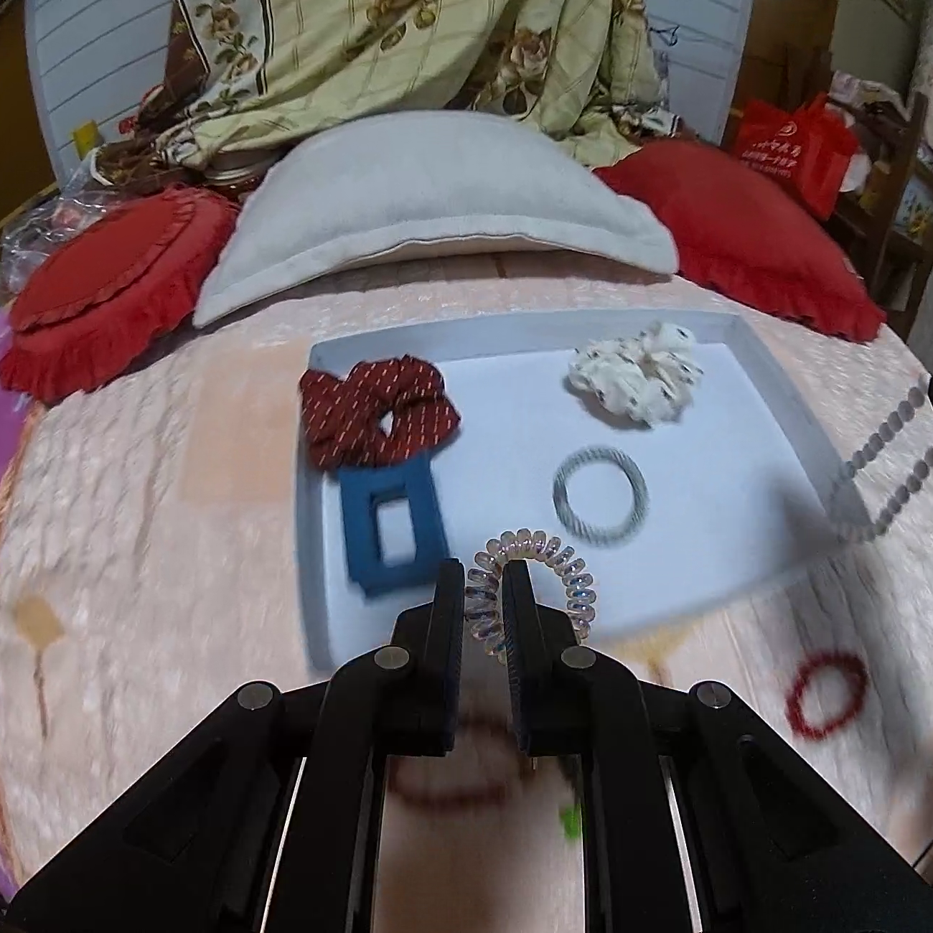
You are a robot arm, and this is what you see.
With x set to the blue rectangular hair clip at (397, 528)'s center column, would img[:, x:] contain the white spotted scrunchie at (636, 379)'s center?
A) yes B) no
A) yes
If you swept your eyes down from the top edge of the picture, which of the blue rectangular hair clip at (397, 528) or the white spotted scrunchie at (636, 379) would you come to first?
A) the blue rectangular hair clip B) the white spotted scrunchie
B) the white spotted scrunchie
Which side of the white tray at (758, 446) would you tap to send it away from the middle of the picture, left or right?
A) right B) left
B) left
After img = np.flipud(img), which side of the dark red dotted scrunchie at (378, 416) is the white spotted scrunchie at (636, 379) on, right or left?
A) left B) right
B) right
